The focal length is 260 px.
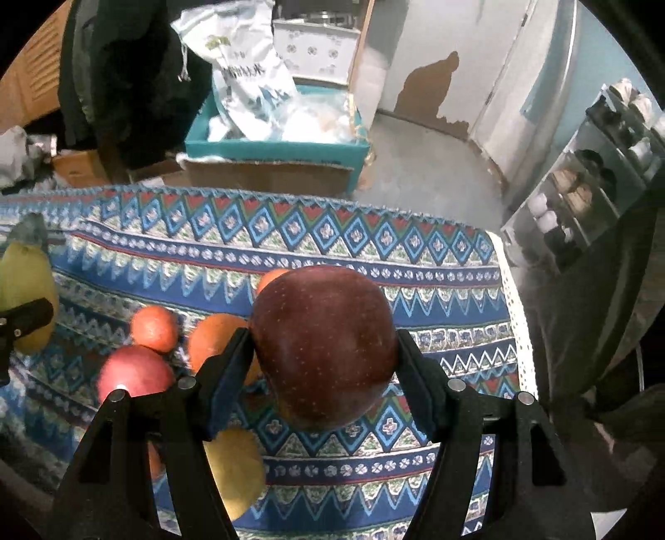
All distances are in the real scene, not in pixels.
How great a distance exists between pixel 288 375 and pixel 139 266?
252mm

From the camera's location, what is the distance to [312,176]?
49.1 centimetres

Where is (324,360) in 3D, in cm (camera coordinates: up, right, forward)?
(-3.1, 0.1, 8.2)

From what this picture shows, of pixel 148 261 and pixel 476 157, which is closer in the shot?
pixel 148 261

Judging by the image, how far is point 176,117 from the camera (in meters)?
0.491

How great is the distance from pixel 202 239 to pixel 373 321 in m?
0.241

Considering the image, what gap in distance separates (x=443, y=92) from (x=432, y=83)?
0.313 ft

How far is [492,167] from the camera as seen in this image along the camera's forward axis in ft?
4.255

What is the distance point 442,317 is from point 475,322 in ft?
0.148

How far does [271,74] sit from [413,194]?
73.8 cm

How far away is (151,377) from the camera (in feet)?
0.468

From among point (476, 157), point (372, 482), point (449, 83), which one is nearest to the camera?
point (372, 482)

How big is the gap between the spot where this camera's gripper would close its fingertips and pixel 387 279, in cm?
17.5

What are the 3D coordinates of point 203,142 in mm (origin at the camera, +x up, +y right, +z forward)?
(227, -212, 387)

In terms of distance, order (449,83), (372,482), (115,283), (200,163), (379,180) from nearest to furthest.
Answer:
(372,482), (115,283), (200,163), (379,180), (449,83)

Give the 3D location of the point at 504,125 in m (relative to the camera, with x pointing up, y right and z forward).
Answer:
(0.905, 1.151, 1.120)

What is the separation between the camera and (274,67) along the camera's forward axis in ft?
1.473

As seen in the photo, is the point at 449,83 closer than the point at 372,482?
No

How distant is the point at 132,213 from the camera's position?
259 mm

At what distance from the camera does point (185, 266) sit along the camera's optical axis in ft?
0.832

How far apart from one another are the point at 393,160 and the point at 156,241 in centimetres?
111.2

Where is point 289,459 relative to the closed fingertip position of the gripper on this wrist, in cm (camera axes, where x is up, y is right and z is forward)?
(-13.0, -3.0, 4.9)

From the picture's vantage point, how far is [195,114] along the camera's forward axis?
490mm

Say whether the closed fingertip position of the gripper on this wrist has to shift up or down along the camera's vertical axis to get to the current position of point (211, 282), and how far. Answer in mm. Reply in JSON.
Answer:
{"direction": "up", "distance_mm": 22}

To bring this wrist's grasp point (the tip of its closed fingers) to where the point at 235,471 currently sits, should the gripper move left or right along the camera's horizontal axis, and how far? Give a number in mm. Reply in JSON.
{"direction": "left", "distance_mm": 59}

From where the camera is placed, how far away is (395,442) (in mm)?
197
